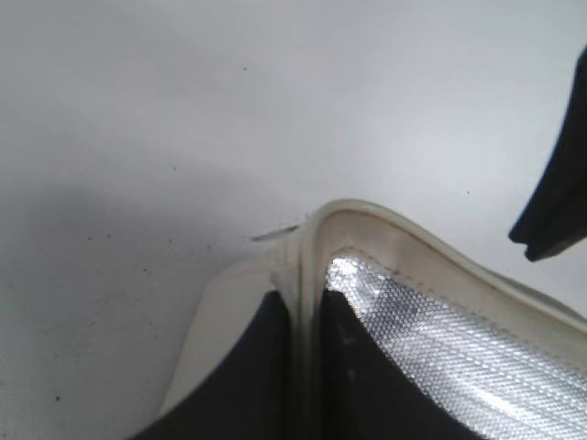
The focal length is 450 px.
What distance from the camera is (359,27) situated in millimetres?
309

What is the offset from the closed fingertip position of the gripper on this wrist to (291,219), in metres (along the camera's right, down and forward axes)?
(-0.004, -0.027, 0.149)

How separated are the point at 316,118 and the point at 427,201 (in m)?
0.090

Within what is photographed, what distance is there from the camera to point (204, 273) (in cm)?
25.1

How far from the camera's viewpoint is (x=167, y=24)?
276mm

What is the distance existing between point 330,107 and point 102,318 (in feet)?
0.595

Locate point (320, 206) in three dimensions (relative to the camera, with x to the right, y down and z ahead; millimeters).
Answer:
(17, 1, 275)

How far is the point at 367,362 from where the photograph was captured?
8.3 centimetres

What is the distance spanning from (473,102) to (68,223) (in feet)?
0.886

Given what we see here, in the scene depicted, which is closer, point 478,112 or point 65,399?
point 65,399

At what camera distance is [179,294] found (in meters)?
0.246

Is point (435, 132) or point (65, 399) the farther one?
point (435, 132)

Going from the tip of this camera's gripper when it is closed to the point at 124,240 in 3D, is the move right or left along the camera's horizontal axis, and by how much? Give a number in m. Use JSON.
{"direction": "left", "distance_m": 0.094}

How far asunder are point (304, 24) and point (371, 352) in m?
0.259

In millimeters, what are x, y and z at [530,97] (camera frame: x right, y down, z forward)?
(172, -78, 331)

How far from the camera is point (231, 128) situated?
272mm

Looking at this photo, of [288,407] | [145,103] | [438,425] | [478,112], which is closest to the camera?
[438,425]

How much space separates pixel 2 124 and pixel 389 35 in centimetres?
24.3

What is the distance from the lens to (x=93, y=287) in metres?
0.237

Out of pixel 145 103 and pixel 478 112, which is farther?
pixel 478 112

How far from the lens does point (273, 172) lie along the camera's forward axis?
27.3 centimetres

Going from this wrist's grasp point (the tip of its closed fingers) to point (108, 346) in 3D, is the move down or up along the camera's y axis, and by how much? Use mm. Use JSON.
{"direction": "down", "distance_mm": 37}

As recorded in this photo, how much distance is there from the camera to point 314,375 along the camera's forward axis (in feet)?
0.341

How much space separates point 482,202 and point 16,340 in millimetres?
283

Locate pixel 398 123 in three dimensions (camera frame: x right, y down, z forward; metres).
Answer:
(0.070, -0.054, 0.300)

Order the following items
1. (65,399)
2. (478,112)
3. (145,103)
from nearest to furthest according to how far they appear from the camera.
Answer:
(65,399) → (145,103) → (478,112)

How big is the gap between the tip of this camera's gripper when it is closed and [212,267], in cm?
14.1
